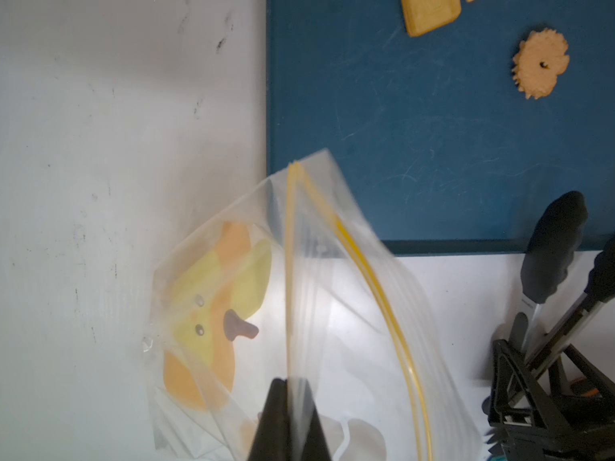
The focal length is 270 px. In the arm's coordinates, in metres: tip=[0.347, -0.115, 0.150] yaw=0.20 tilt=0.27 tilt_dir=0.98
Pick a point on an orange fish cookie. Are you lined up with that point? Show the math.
Orange fish cookie: at (542, 61)
Where the gripper would land: (259, 259)
Gap right in the picture ~ 0.214 m
Gap up in the picture ~ 0.138 m
Picture right, in the arm's axes = (cos(yaw), sin(yaw)) = (cos(0.20), sin(0.20)) = (0.980, 0.199)
Picture up, in the arm's axes = (-sin(yaw), cos(yaw)) = (-0.199, 0.980)
Move = gap right * picture right + gap up * picture up = 0.214 * (0.980, 0.199) + 0.138 * (-0.199, 0.980) = (0.182, 0.178) m
Goal = tip + move = (0.347, -0.115) + (0.182, 0.178) = (0.529, 0.063) m
Length of the move = sqrt(0.182**2 + 0.178**2) = 0.255 m
Lined up (within 0.02 m)? 0.255 >= 0.02, so no
